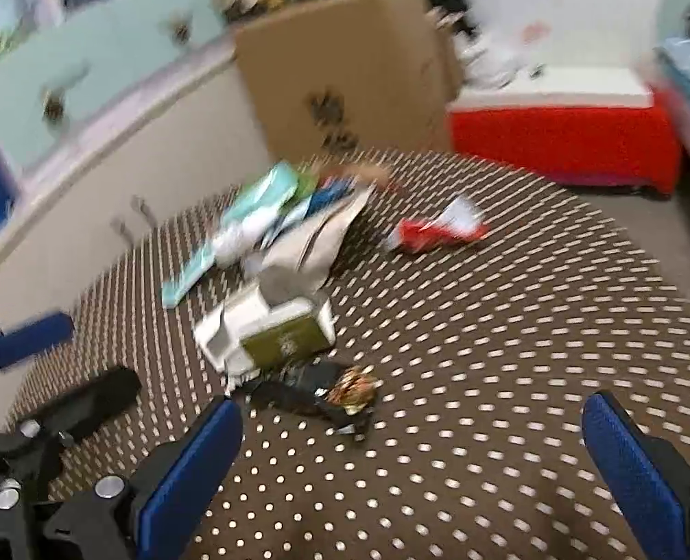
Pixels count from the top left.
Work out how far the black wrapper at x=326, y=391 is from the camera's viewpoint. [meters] 0.211 meters or so.
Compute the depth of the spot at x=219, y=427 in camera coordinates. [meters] Estimated at 0.103 meters.
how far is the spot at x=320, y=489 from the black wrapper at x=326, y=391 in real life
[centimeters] Roughly 5.1 centimeters.
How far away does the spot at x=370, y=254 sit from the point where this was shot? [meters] Depth: 0.309 meters.
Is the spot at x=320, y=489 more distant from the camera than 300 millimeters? No
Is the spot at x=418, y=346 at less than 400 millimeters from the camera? Yes
